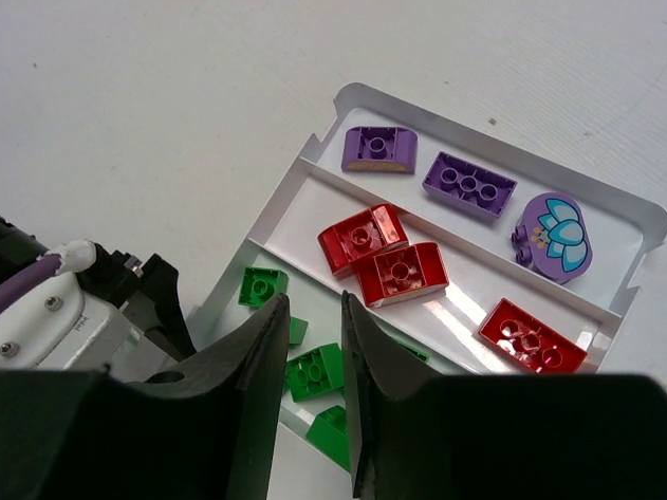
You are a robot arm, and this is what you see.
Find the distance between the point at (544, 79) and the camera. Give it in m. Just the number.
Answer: 0.351
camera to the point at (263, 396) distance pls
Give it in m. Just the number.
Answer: 0.100
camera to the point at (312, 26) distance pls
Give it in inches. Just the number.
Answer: 16.5
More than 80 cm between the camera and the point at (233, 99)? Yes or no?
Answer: No
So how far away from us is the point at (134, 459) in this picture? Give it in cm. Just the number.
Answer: 4.3
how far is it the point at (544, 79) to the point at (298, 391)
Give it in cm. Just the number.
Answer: 33.0
